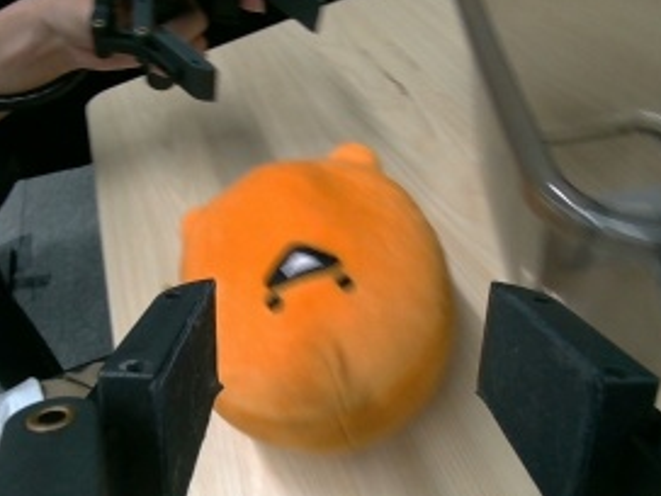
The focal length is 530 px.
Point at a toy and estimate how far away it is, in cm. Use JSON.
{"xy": [319, 310], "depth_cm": 18.7}
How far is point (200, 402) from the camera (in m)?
0.089
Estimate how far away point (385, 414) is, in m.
0.199
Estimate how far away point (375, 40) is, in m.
0.490
